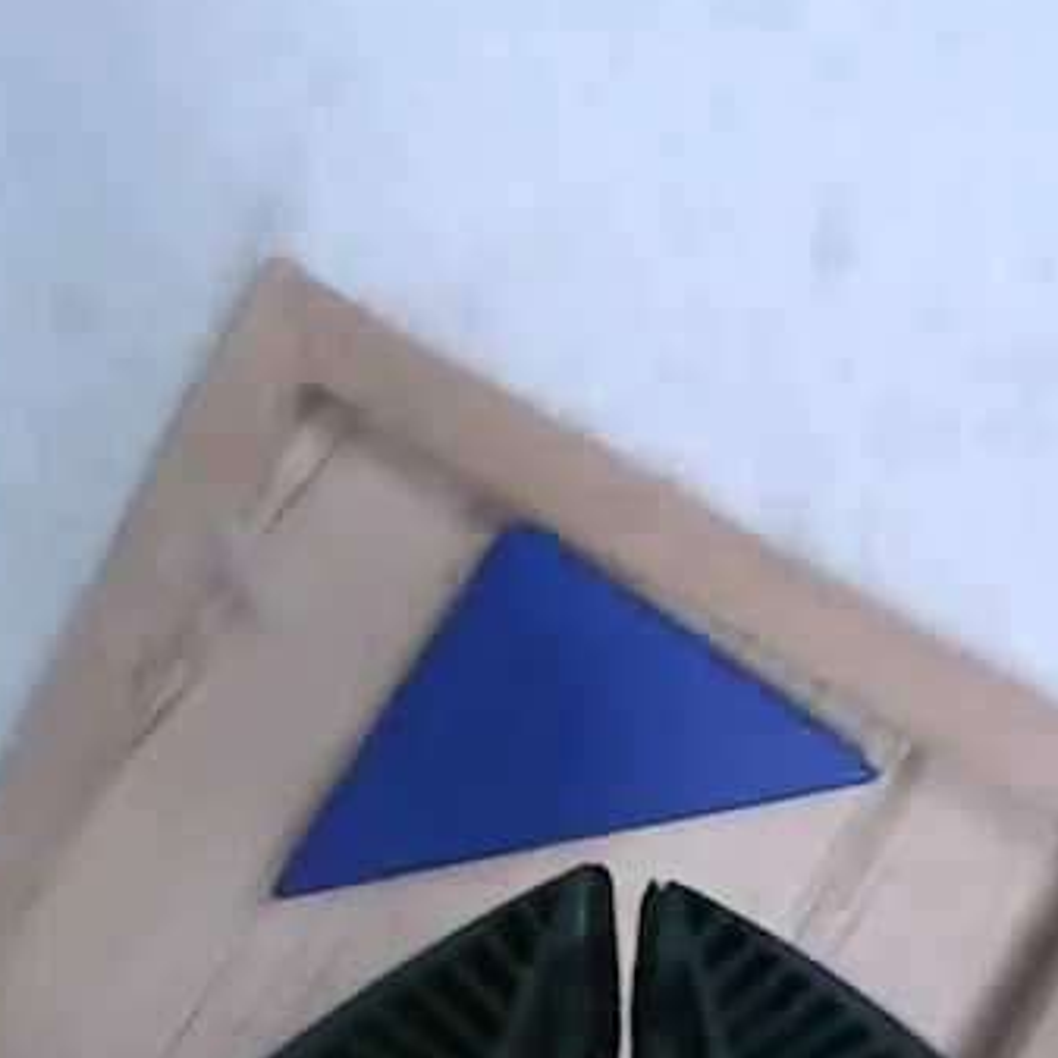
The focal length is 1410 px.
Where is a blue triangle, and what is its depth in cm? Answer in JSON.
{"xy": [550, 733], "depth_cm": 15.6}
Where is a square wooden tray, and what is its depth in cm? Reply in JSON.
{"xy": [130, 908], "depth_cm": 15.8}
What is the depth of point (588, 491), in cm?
15.4
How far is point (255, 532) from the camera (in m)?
0.152
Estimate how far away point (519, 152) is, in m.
0.150
